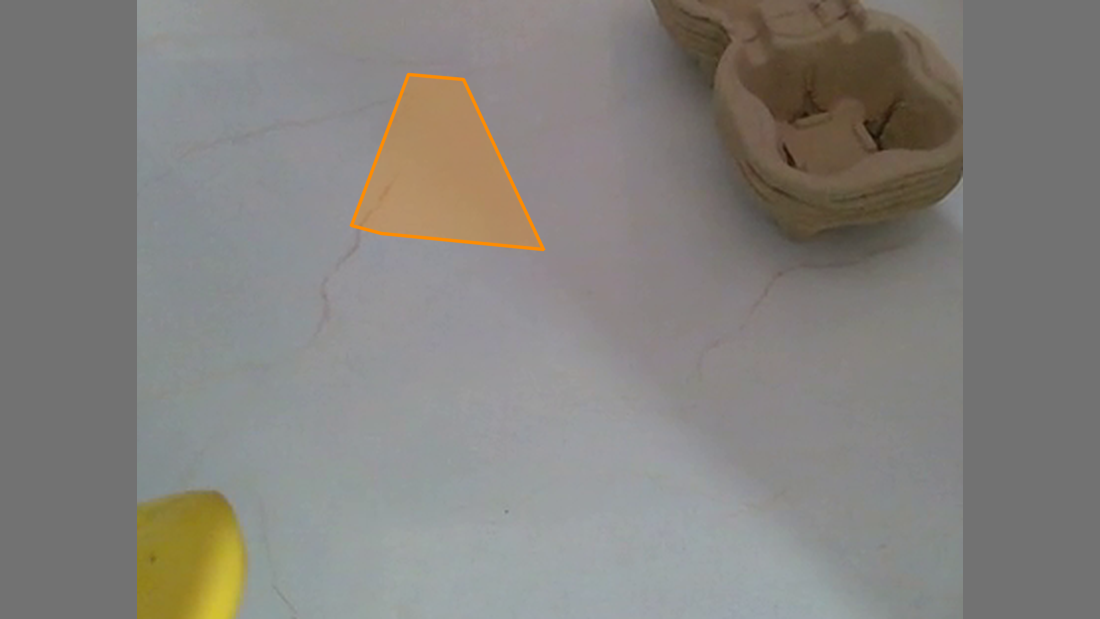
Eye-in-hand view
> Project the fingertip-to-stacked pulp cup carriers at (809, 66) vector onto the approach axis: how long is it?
12.1 inches
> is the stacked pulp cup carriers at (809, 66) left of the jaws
No
